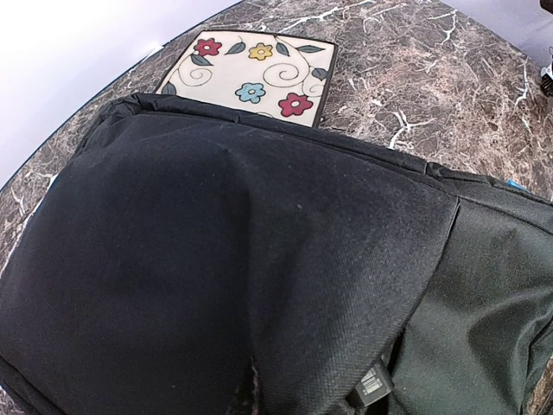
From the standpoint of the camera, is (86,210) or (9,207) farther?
(9,207)

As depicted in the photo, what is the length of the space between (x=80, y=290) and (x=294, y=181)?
0.463 feet

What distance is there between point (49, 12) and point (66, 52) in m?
0.070

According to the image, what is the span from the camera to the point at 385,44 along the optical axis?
37.6cm

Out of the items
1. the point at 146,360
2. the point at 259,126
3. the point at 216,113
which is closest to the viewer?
the point at 146,360

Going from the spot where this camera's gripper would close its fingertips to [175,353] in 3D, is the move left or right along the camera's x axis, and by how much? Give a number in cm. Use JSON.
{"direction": "left", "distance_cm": 4.9}

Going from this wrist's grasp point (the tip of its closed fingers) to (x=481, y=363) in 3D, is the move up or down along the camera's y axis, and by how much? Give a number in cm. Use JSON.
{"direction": "down", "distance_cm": 3.7}

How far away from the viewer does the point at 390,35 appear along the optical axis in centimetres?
38.6

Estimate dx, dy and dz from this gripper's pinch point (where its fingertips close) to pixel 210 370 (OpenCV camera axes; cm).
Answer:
(-3.0, 2.2, 3.2)

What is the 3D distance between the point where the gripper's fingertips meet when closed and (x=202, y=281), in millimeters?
64

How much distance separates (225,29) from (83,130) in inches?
9.99

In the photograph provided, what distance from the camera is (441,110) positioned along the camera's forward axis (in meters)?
0.320

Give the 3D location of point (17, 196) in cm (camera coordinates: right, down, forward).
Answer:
(-36.4, -1.7, 32.2)

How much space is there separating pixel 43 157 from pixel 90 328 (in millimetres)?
339

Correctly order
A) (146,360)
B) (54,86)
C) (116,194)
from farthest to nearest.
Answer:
(54,86)
(116,194)
(146,360)

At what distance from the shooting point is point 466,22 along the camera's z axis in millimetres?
407

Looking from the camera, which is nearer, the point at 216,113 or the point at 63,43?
the point at 216,113

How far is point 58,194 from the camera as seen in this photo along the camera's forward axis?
0.585 ft

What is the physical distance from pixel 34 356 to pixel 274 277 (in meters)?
0.165

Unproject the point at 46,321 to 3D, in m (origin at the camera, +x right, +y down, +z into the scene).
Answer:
(-0.141, 0.071, 0.142)

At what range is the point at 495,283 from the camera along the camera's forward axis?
0.433 feet

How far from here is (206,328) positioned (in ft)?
0.436

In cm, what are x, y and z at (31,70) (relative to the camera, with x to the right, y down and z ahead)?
(-33.9, -19.7, 29.6)

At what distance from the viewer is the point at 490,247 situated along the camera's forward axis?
0.133 meters

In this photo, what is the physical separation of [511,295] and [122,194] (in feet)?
0.805

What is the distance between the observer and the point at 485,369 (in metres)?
0.124
